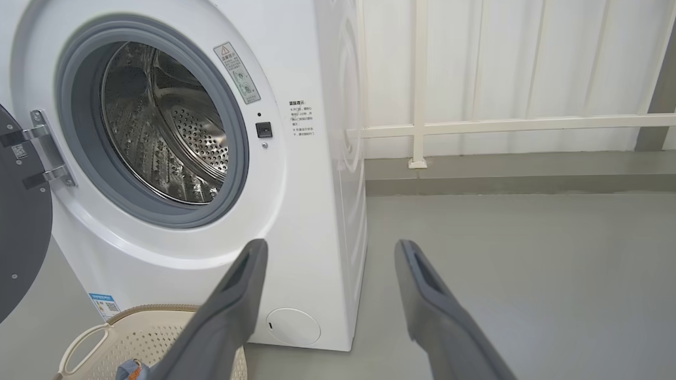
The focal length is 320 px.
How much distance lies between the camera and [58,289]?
0.894 metres

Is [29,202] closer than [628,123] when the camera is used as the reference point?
Yes

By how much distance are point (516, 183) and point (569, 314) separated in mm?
562

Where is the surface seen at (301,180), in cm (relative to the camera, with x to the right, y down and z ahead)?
(-5.3, -1.3, 45.2)

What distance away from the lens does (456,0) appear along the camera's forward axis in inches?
40.18

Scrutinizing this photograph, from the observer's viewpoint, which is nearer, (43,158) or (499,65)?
(43,158)

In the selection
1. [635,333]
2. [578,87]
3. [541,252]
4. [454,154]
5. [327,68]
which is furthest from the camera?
[454,154]

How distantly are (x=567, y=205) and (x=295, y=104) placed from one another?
3.354 feet

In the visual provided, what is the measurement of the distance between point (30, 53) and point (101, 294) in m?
0.479

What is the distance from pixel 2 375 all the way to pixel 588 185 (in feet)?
5.516

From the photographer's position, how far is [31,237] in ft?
1.574

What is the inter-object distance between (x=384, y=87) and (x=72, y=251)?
989mm

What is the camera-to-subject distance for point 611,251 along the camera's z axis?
830 millimetres

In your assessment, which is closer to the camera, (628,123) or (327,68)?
(327,68)

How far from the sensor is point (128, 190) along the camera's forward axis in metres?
0.561

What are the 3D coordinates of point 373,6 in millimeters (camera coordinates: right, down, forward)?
(108, -574, 1032)

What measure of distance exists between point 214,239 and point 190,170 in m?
0.202

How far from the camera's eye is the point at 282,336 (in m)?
0.608

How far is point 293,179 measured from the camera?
45.3 centimetres

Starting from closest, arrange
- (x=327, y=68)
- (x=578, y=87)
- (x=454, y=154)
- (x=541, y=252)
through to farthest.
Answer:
(x=327, y=68) → (x=541, y=252) → (x=578, y=87) → (x=454, y=154)

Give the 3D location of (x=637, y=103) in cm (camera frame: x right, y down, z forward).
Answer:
(97.0, -28.2, 108.7)

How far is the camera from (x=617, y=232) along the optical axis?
0.902m

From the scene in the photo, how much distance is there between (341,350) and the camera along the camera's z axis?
1.975 ft
